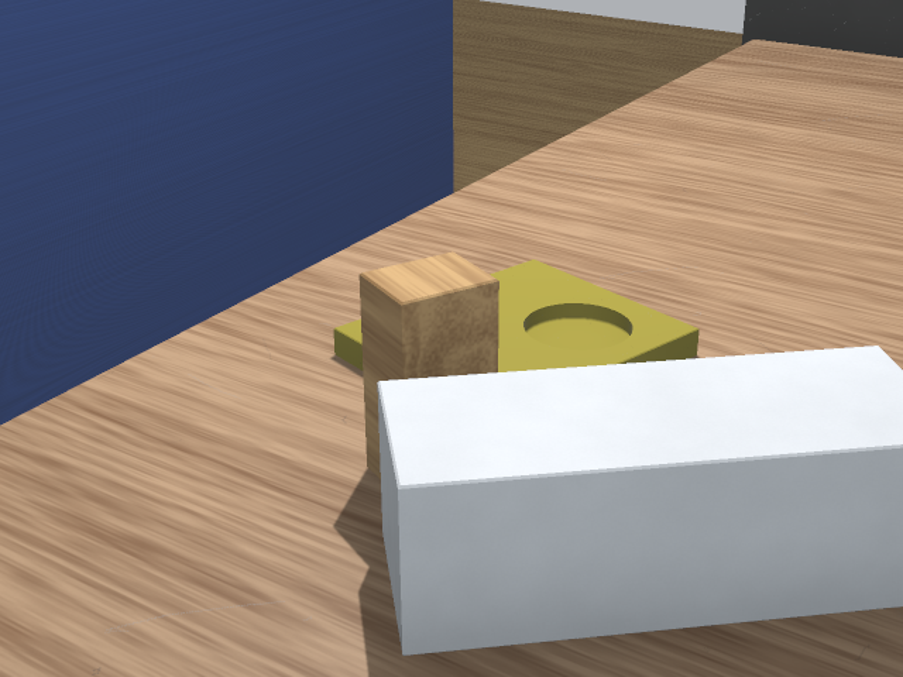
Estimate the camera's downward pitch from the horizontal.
26 degrees
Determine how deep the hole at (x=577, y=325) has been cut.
0.7cm
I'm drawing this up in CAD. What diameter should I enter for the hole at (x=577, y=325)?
5.2cm
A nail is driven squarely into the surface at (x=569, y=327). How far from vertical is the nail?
0 degrees
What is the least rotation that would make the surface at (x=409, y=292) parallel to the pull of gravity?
89 degrees
